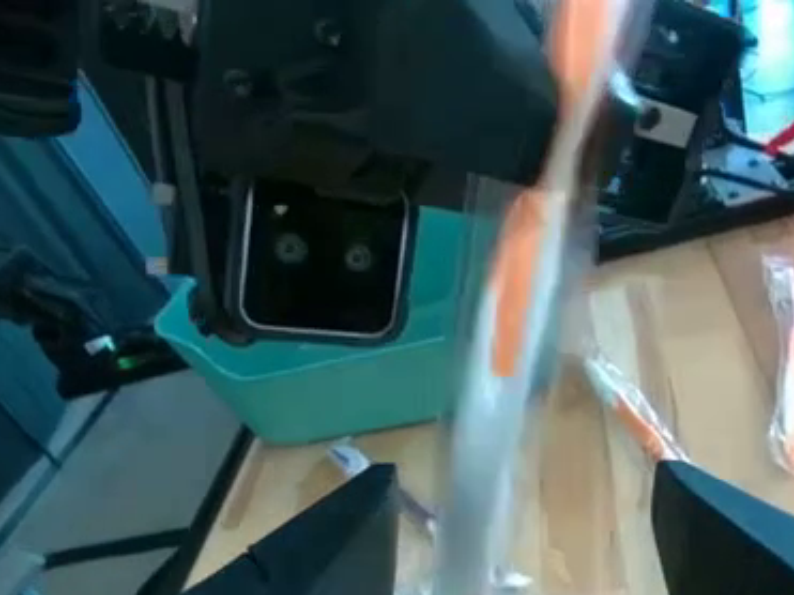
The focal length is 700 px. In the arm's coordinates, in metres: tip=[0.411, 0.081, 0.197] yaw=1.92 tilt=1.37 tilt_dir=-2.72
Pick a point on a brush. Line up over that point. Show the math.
Brush: pixel (512, 364)
Spot straight below the gripper: (543, 497)
Offset right in the picture ~ 0.004 m
Offset up in the picture ~ 0.000 m
Picture right, in the arm's axes = (cos(yaw), sin(yaw)) = (cos(1.92), sin(1.92)) = (-0.342, 0.940)
Picture up, in the arm's axes = (-sin(yaw), cos(yaw)) = (-0.940, -0.342)
Move = offset right * picture right + offset up * picture up = 0.004 * (-0.342, 0.940) + 0.000 * (-0.940, -0.342) = (-0.001, 0.004) m
Goal = tip + move = (0.411, 0.081) + (-0.001, 0.004) = (0.410, 0.085) m
Distance to move = sqrt((-0.001)**2 + 0.004**2) = 0.004 m
Lined up before the move (within 0.02 m)? 0.004 < 0.02, so yes
